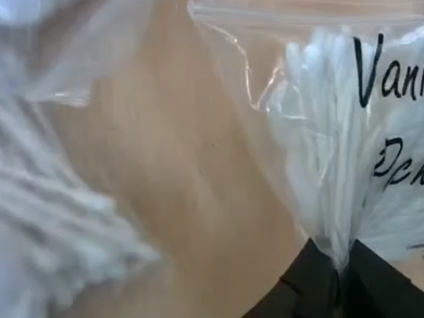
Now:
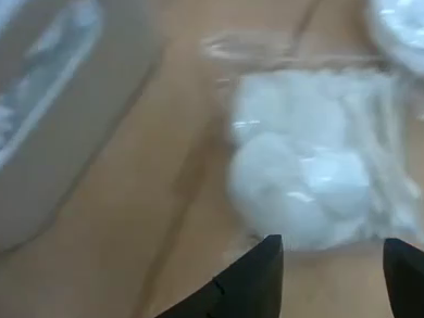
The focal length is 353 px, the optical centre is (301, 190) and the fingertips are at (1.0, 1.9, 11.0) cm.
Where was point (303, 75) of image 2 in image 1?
out of view
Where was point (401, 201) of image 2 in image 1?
[84, 230]
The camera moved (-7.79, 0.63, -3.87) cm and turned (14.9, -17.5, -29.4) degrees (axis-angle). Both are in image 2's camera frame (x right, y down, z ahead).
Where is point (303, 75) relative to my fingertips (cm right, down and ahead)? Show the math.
In image 1: out of view, so can't triangulate
Estimated depth ≈ 15.9 cm
Right of the camera = (x - centre x) · depth / focal length = (303 - 301) · 15.9 / 353 = 0.1 cm
Down from the camera = (y - centre y) · depth / focal length = (75 - 190) · 15.9 / 353 = -5.2 cm
Offset = (right, down, depth) - fingertips = (0.1, -5.2, 15.9) - (1.0, 1.9, 11.0) = (-0.9, -7.1, 4.9) cm
Between the fingers? no
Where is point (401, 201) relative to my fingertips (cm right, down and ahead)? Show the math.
In image 1: (84, 230)
Lens distortion: small
With the camera's turn undone = (84, 230) rotated by (-14.9, 17.5, 29.4) degrees = (191, 235)
Disparity in x = 191 - 401 = -210 px
Pixels from centre = 191 - 301 = -110 px
Depth = (focal length · move right - pixels from centre · move ahead) / disparity = (353 · (-7.79) - (-110) · (-3.87)) / (-210) = (-2749.87 - 425.7) / (-210) = -3175.57 / (-210) = 15.1 cm
Right of the camera = (x - centre x) · depth / focal length = (401 - 301) · 15.1 / 353 = 4.3 cm
Down from the camera = (y - centre y) · depth / focal length = (201 - 190) · 15.1 / 353 = 0.5 cm
Offset = (right, down, depth) - fingertips = (4.3, 0.5, 15.1) - (1.0, 1.9, 11.0) = (3.3, -1.4, 4.1) cm
Between the fingers? no
